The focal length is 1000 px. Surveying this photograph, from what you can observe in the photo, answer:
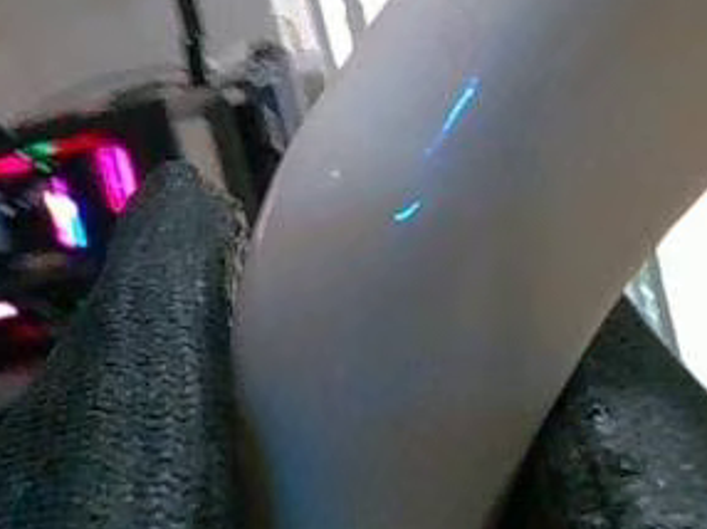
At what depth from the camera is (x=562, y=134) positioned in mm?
61

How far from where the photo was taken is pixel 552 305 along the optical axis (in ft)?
0.21

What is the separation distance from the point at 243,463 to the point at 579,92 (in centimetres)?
3.2

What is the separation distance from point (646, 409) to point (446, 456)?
12 mm

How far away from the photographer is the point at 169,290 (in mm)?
69

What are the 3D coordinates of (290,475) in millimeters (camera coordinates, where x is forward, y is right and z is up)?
(67, -4, -13)

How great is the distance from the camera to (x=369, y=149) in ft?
0.21

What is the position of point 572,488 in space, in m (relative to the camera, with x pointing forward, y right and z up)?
(0.061, 0.012, -0.012)

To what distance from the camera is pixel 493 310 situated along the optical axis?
2.49 inches

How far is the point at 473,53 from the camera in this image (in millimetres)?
61

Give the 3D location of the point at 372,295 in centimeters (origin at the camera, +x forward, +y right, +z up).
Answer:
(6.4, 0.1, -0.2)

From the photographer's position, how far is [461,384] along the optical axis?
6.5 centimetres

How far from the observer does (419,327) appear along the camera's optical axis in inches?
2.50

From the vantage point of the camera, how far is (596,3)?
0.194 ft

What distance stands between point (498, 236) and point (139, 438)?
0.02m
